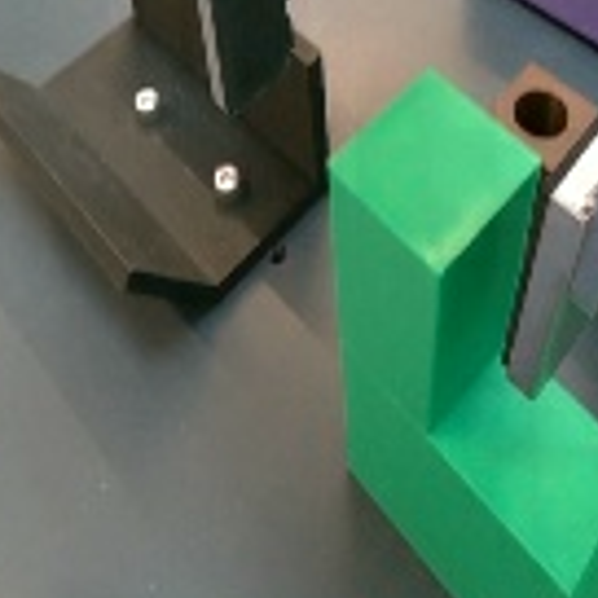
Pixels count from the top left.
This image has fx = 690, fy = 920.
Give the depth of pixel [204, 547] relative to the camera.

roughly 207 mm

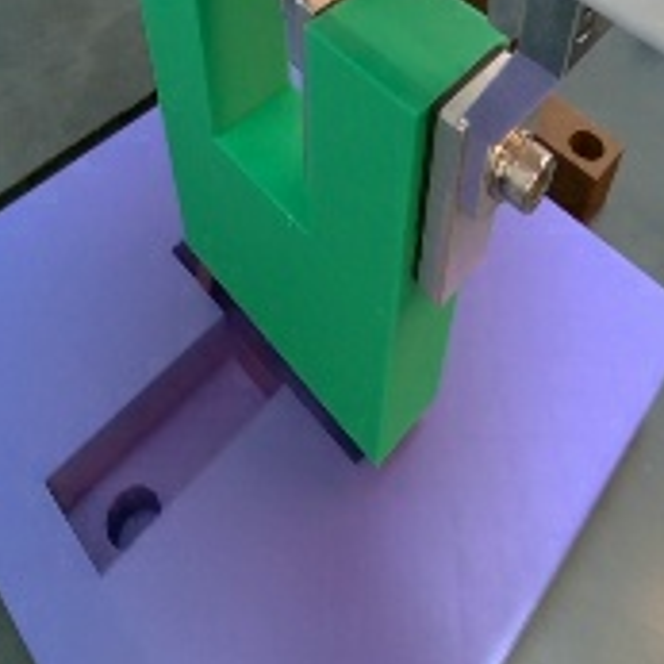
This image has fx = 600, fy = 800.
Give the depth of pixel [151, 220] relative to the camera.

roughly 252 mm

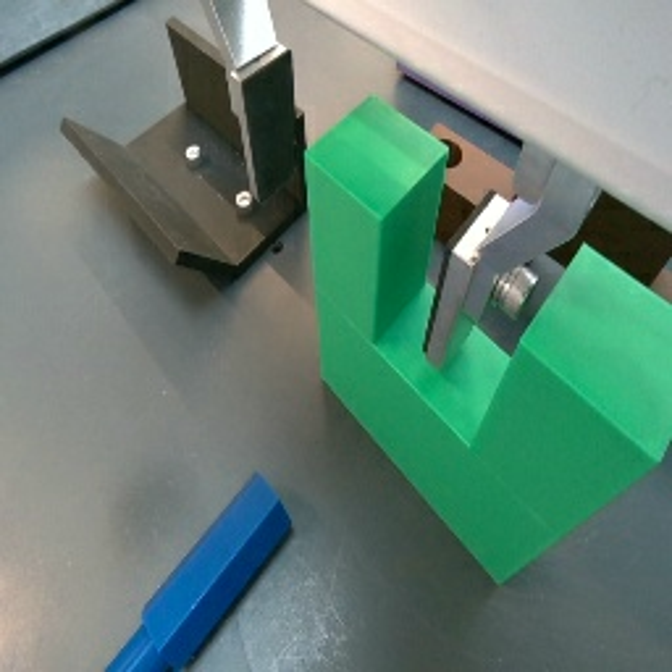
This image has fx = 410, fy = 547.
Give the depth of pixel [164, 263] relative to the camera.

roughly 236 mm

